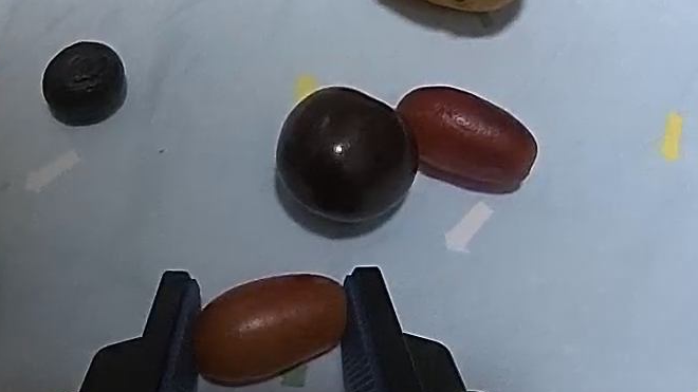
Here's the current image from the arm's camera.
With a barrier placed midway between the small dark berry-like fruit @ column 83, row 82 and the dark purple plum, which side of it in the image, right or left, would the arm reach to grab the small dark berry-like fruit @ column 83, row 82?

left

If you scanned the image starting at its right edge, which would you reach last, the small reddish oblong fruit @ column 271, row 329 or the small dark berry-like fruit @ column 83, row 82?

the small dark berry-like fruit

